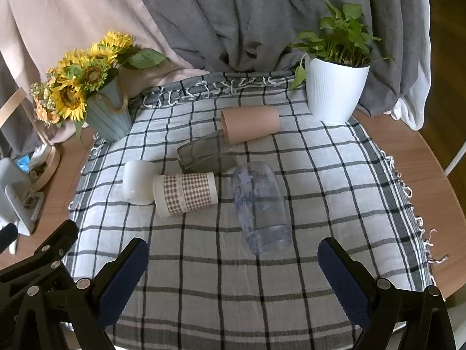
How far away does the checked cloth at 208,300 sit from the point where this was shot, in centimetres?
Maybe 25.3cm.
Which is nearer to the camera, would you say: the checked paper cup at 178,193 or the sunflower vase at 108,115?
The checked paper cup is in front.
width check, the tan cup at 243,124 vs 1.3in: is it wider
yes
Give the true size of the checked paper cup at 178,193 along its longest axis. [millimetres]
Looks like 93mm.
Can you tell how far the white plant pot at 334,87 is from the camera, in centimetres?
About 33.9cm from the camera.
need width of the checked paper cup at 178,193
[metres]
I'd say 0.057m.
